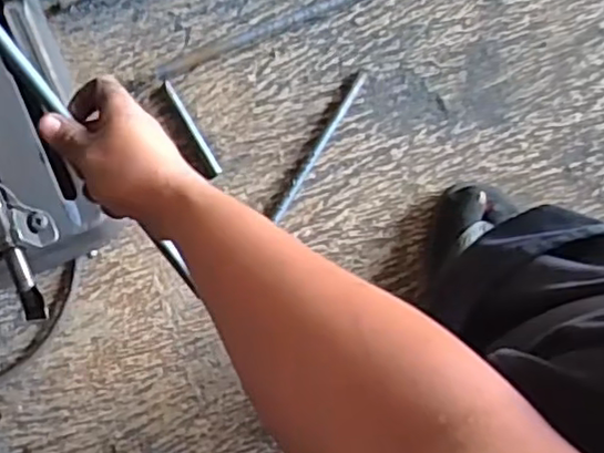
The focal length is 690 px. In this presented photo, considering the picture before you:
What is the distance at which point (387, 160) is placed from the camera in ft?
2.414

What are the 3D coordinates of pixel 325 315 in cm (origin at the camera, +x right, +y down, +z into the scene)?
(1.0, 4.2, 33.0)

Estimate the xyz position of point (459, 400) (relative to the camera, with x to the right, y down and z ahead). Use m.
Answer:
(0.063, 0.071, 0.287)

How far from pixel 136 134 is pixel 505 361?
0.258m

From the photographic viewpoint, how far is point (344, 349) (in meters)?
0.315

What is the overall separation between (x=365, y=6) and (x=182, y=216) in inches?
17.11

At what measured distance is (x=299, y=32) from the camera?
740 mm

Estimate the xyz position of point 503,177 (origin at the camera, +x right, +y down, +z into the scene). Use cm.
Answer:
(20.8, -5.1, 74.9)

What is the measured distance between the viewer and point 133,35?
2.348ft

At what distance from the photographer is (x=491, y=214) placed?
0.701 metres

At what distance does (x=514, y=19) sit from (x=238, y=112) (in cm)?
31.7

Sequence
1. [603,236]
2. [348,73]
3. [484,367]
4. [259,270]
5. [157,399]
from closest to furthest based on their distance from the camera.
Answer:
1. [484,367]
2. [259,270]
3. [603,236]
4. [157,399]
5. [348,73]

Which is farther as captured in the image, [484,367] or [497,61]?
[497,61]

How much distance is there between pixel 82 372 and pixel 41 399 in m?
0.046

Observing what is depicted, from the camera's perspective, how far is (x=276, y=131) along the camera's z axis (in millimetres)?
722

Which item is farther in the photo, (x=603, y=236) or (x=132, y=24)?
(x=132, y=24)

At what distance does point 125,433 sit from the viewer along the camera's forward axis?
0.657 m

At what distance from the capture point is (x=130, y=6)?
2.359ft

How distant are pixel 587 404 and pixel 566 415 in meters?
0.012

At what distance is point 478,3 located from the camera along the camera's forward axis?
77.3 cm

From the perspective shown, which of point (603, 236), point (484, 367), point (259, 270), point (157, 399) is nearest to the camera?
point (484, 367)

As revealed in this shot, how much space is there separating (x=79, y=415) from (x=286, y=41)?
0.437m

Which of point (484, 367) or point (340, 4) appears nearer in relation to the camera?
point (484, 367)
